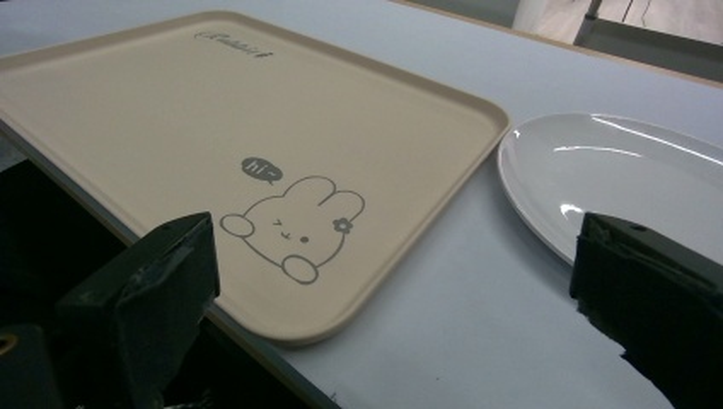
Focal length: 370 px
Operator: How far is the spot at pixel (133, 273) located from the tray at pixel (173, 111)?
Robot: Roughly 26 centimetres.
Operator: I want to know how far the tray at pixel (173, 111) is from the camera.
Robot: Roughly 29 centimetres.
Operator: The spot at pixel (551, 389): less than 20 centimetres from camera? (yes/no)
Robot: Yes.
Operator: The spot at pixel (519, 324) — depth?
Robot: Roughly 18 centimetres.
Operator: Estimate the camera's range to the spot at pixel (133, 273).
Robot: Roughly 6 centimetres.
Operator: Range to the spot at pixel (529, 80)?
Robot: Roughly 39 centimetres.
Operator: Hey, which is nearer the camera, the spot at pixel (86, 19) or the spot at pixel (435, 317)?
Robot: The spot at pixel (435, 317).
